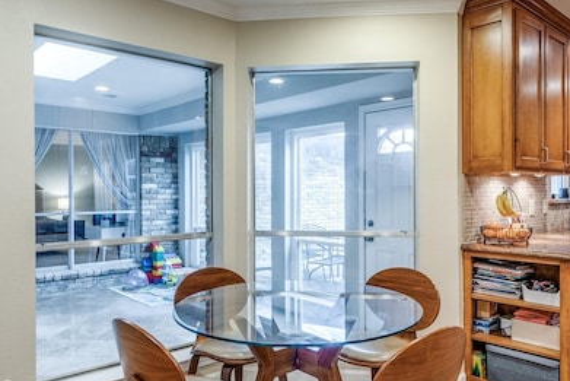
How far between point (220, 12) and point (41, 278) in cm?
195

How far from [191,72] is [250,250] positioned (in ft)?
4.15

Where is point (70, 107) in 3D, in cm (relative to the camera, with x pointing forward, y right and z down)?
(267, -122, -47)

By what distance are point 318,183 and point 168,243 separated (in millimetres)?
1146

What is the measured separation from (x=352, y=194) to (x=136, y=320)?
5.57ft

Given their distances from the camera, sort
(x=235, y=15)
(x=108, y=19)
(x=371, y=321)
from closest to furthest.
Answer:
(x=371, y=321) < (x=108, y=19) < (x=235, y=15)

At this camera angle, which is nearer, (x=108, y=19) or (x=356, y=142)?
(x=108, y=19)

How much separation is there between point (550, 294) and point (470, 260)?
19.7 inches

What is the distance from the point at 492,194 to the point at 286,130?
1.55 m

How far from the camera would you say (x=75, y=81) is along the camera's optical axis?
2695 mm

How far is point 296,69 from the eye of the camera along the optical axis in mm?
3211

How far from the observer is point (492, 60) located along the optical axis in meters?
2.95

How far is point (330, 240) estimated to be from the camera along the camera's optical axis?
3307 mm

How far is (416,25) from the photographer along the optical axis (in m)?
3.06

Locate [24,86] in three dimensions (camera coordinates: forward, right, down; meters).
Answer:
(2.33, -1.29, -0.51)

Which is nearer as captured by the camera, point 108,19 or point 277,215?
point 108,19

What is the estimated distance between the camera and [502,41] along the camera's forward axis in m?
2.89

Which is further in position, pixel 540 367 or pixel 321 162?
pixel 321 162

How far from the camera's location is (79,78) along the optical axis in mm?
2710

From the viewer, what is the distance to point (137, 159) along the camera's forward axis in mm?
2984

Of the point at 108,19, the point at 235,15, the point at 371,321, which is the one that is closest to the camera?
the point at 371,321

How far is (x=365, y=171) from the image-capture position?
11.0ft

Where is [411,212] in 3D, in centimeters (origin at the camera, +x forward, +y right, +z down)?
(316, 85, 15)
